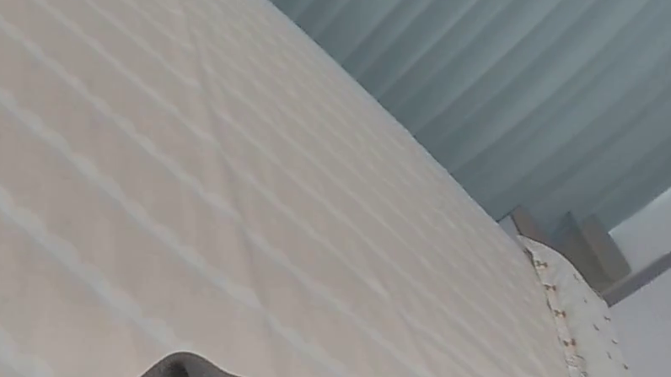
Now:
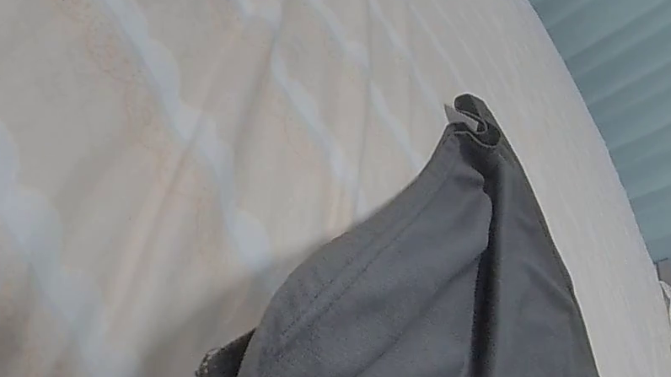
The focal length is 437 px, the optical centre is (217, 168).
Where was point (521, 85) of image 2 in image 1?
[225, 155]
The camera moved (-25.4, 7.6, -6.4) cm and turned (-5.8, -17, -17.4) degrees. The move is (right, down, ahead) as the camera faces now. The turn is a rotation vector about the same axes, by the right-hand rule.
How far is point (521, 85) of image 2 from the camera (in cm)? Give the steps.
In image 1: (225, 155)
Lens distortion: too large to triangulate
Depth ~ 51.2 cm
